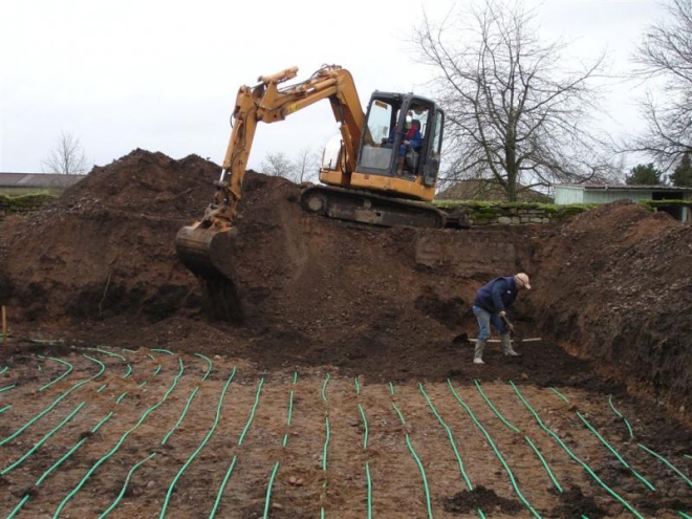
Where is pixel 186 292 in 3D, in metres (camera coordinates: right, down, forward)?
(-2.42, 0.49, 12.16)

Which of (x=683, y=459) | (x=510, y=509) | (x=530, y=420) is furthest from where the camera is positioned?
(x=530, y=420)

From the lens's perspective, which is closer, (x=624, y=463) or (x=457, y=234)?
(x=624, y=463)

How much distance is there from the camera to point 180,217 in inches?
537

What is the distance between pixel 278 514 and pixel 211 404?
3.00 metres

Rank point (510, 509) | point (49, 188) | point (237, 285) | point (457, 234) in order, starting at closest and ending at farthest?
point (510, 509) < point (237, 285) < point (457, 234) < point (49, 188)

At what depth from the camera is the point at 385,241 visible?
1363 centimetres

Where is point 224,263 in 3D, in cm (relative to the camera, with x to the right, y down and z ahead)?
(-160, 6, 1062)

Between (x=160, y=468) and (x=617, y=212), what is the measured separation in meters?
9.67

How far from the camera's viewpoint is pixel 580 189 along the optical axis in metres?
28.5

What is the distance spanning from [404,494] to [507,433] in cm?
195

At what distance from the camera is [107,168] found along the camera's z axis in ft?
48.2

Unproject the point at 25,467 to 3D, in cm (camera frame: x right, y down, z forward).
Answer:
(-244, 158, 613)

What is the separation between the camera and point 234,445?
6.88 m

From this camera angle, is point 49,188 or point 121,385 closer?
point 121,385

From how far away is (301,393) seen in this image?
877 centimetres

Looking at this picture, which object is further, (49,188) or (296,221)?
(49,188)

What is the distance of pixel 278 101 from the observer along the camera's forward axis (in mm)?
11867

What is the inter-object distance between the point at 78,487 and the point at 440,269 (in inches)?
337

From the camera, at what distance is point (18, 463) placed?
242 inches

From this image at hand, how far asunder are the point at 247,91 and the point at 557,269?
220 inches

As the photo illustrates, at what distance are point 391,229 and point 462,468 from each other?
7.72 m

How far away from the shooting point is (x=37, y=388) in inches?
338
